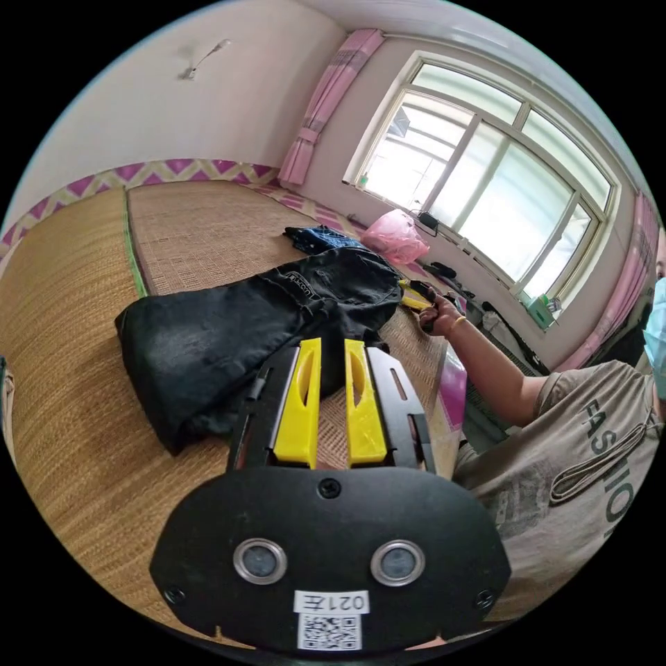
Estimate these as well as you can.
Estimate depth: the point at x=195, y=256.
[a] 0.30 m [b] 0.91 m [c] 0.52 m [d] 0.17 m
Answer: c
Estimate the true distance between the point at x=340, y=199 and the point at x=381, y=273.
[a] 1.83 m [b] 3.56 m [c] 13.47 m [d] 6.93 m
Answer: a
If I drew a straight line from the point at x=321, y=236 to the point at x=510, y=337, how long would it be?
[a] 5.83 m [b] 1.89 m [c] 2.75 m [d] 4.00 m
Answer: b
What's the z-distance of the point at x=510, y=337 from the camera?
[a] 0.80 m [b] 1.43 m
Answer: b
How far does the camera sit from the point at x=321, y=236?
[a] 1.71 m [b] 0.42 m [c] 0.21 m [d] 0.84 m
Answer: d
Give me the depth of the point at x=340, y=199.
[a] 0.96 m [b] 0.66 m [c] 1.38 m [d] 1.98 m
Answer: d
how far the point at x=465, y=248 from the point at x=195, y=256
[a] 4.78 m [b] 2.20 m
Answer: b
